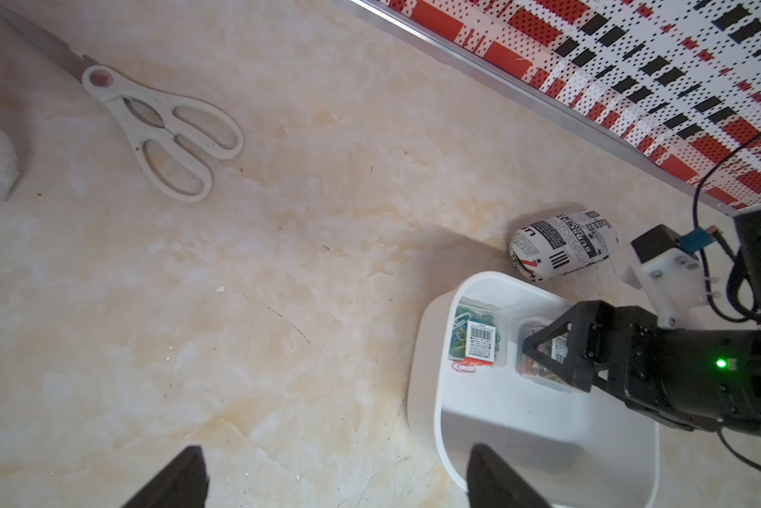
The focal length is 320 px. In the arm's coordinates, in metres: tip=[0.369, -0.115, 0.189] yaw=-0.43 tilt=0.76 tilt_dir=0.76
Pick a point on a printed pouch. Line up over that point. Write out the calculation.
Printed pouch: at (564, 244)
Where the gripper would land: (263, 396)
Offset right in the picture ≈ 0.308 m
Offset up in the picture ≈ 0.140 m
Picture right, in the arm's axes = (cos(yaw), sin(yaw)) = (cos(-0.43), sin(-0.43)) = (0.909, -0.417)
Picture up, in the arm's axes = (-sin(yaw), cos(yaw)) = (0.417, 0.909)
Move = offset right × picture right + offset up × picture up = 0.308 × (0.909, -0.417) + 0.140 × (0.417, 0.909) = (0.338, -0.001) m
New position = tip + move = (0.369, -0.115) + (0.338, -0.001) = (0.707, -0.116) m
Distance to move = √(0.338² + (-0.001)²) = 0.338 m
Lined up before moving (within 0.02 m)? 0.338 ≥ 0.02, so no
